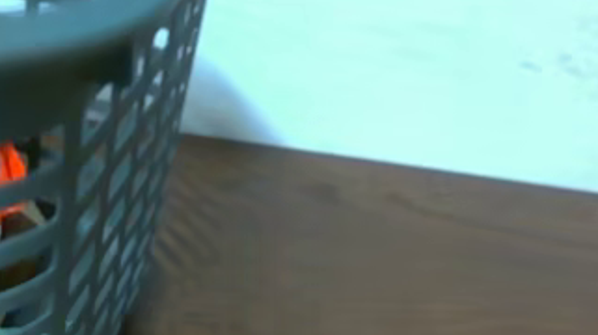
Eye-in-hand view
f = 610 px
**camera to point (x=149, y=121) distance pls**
Somewhere near 26.5 centimeters.

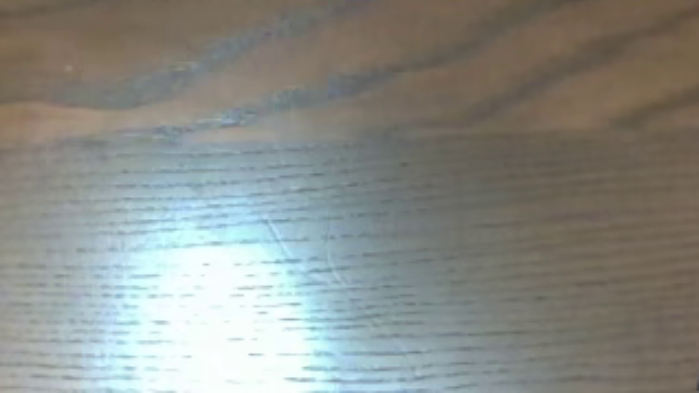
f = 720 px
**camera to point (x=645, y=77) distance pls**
Somewhere near 22.2 centimeters.

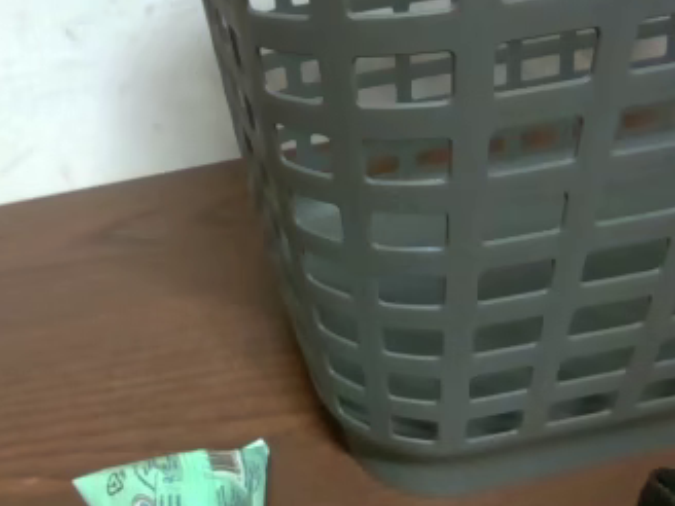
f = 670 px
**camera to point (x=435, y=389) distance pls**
Somewhere near 24.5 centimeters.

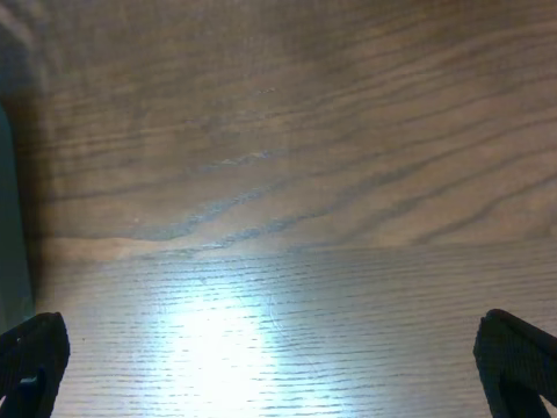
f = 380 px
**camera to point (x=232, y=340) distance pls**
Somewhere near 26.2 centimeters.

